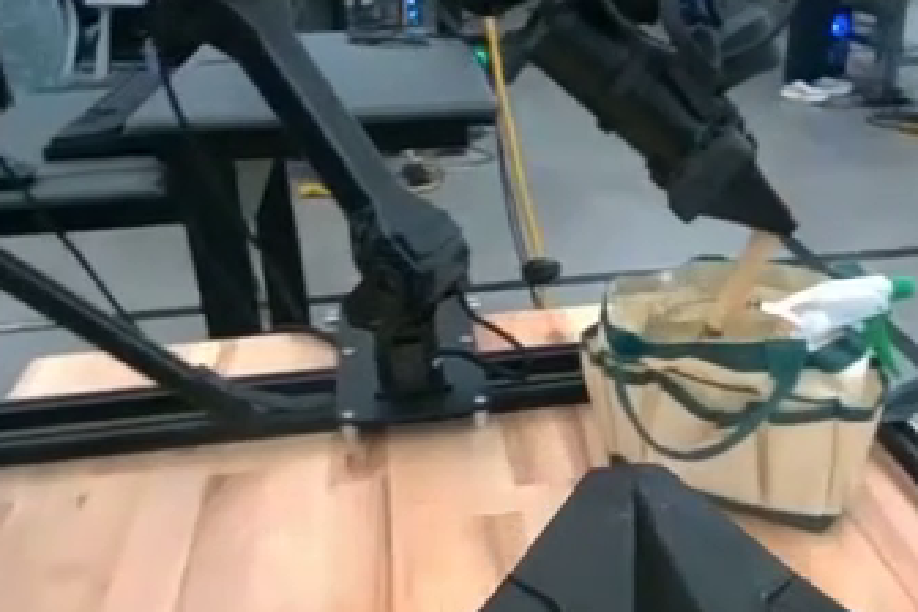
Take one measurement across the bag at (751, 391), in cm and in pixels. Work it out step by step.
Real size ≈ 19.7 cm
Edge pixels: (594, 328), (873, 440)
Apparent size = √((873 − 594)² + (440 − 328)²) = 301 px
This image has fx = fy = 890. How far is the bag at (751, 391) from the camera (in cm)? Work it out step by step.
Distance from the camera = focal length × real size / apparent size = 890 × 19.7 / 301 = 58.2 cm
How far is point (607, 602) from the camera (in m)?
0.069
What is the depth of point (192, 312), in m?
2.852
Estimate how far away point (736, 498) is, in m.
0.618
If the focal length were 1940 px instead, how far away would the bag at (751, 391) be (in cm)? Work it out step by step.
Distance from the camera = focal length × real size / apparent size = 1940 × 19.7 / 301 = 127.0 cm
